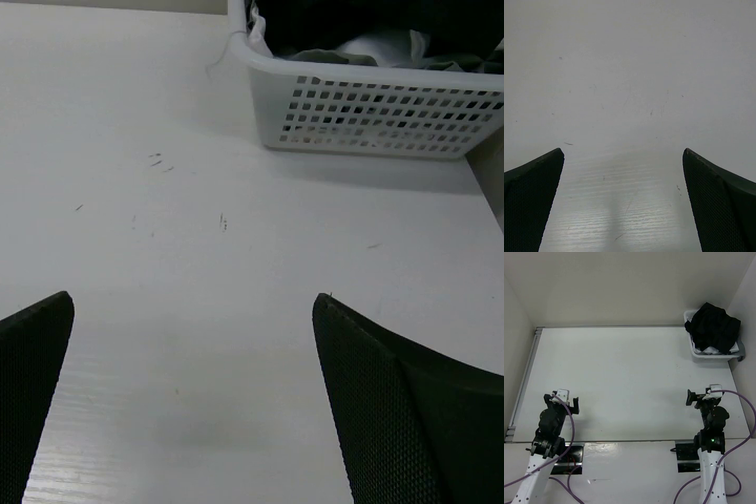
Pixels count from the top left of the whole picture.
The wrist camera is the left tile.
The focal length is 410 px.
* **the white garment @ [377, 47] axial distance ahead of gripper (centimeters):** 24.7
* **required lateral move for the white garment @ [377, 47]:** right
